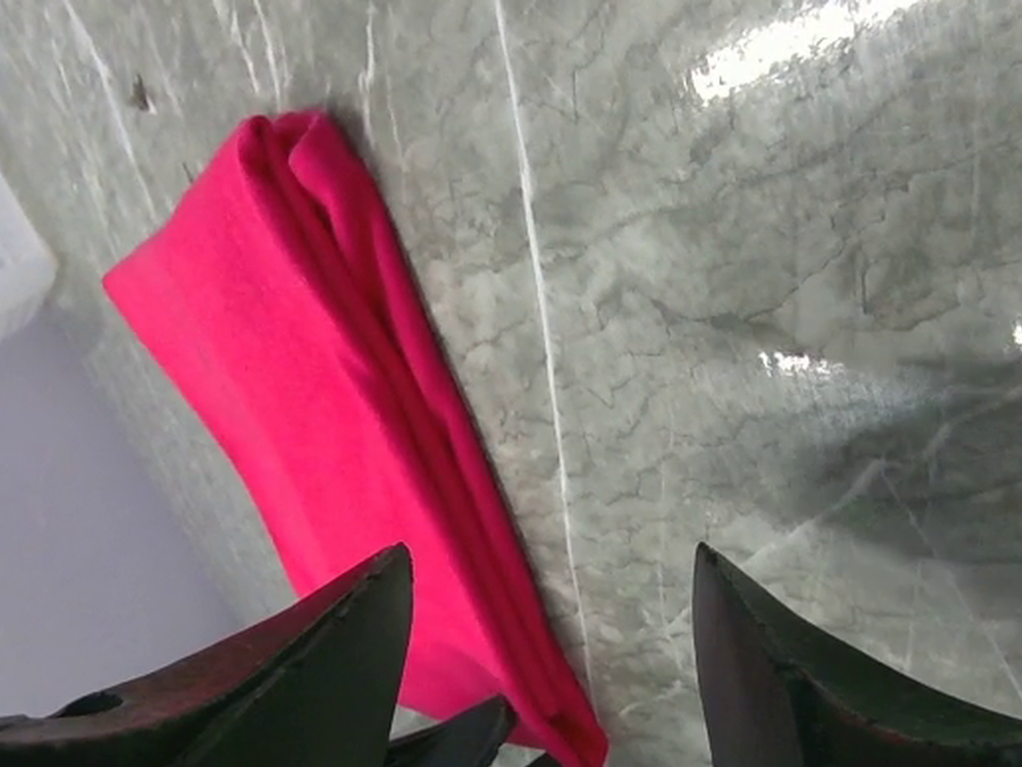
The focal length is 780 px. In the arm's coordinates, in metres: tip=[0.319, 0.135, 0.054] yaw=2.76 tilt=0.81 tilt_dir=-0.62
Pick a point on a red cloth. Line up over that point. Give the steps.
Red cloth: at (273, 301)
Going straight down, the gripper lands at: (687, 470)
Offset right in the picture ≈ -0.140 m
Offset up in the picture ≈ -0.002 m
Picture right, in the arm's axes = (cos(yaw), sin(yaw)) = (cos(2.76), sin(2.76)) = (-0.928, 0.372)
Picture up, in the arm's axes = (-sin(yaw), cos(yaw)) = (-0.372, -0.928)
Move = offset right × picture right + offset up × picture up = -0.140 × (-0.928, 0.372) + (-0.002) × (-0.372, -0.928) = (0.131, -0.050) m
Goal = tip + move = (0.319, 0.135) + (0.131, -0.050) = (0.450, 0.085) m
Length of the move = √(0.131² + (-0.050)²) = 0.140 m
Already lined up (within 0.02 m)? 0.140 ≥ 0.02, so no
